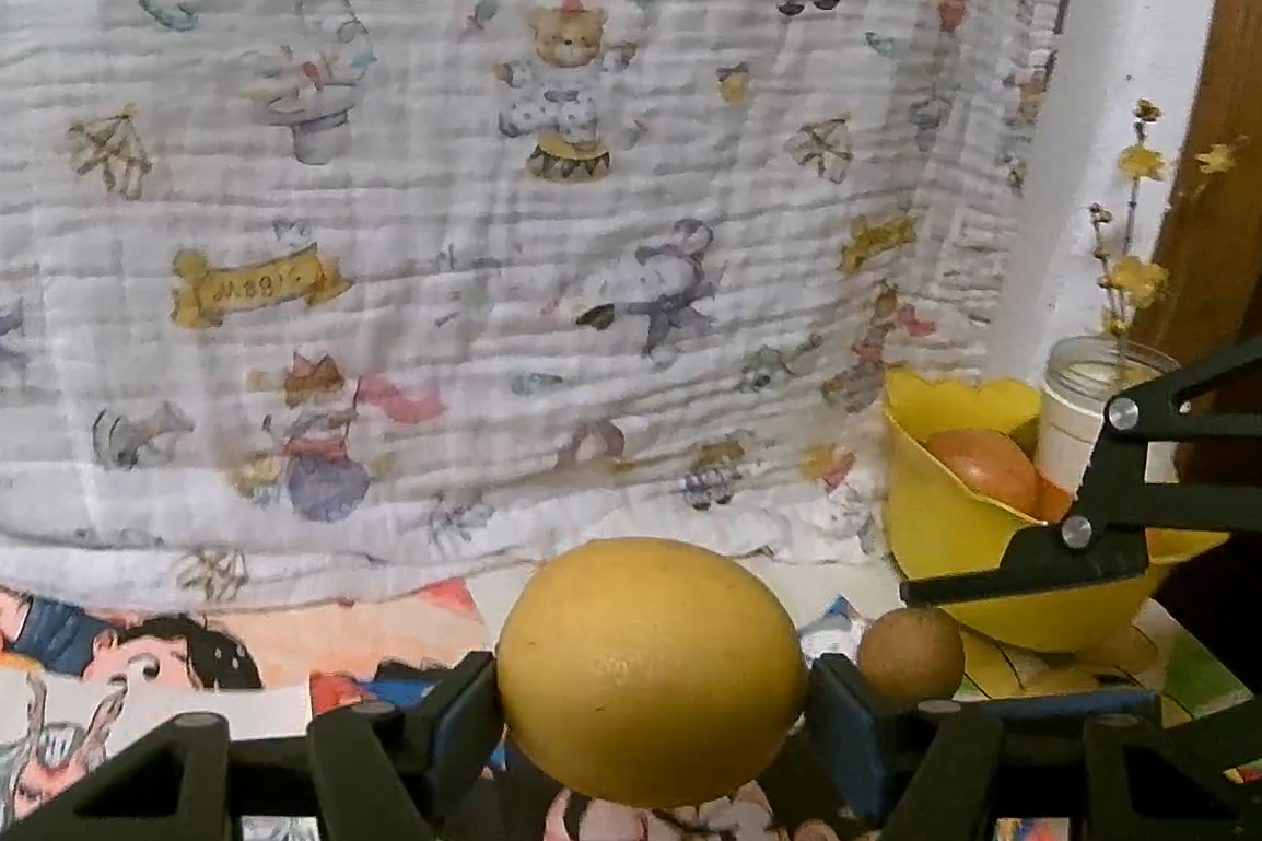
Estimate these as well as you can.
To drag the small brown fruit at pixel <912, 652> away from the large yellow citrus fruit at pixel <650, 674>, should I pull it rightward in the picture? Yes
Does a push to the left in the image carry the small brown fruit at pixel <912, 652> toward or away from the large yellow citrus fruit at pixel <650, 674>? Toward
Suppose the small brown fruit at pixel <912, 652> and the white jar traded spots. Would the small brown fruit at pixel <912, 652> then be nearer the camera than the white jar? No
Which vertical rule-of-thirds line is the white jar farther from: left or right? Left
